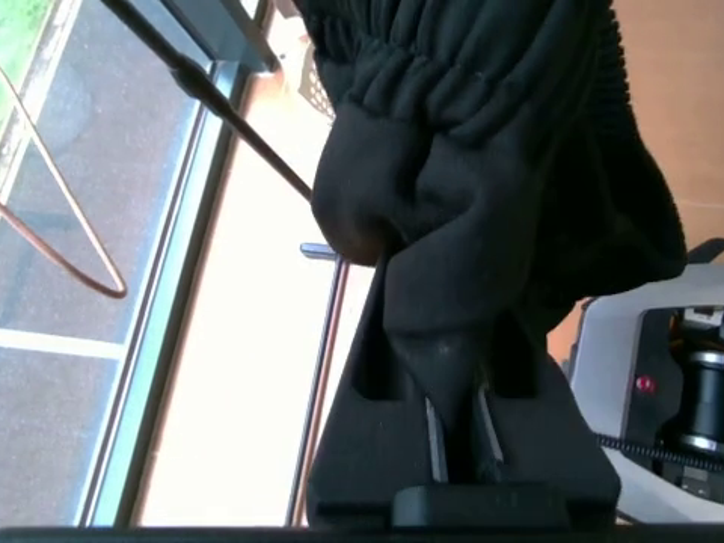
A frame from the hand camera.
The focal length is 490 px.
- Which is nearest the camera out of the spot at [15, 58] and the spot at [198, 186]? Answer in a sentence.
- In the depth comparison of the spot at [15, 58] and the spot at [198, 186], the closer one is the spot at [15, 58].
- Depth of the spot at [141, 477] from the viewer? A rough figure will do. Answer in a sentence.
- The distance between the lens and the spot at [141, 477] is 138 cm.
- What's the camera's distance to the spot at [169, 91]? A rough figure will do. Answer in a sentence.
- Measured from the camera, the spot at [169, 91] is 139 cm away.
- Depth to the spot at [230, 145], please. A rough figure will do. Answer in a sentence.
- The camera is separated from the spot at [230, 145] by 156 cm.
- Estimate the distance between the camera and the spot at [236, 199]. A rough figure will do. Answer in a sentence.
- The scene depth at the spot at [236, 199] is 152 cm.
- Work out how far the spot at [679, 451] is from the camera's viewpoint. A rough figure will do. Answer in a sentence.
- The distance between the lens and the spot at [679, 451] is 85 cm.
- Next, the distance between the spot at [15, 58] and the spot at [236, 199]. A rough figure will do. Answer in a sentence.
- The spot at [15, 58] and the spot at [236, 199] are 63 cm apart.
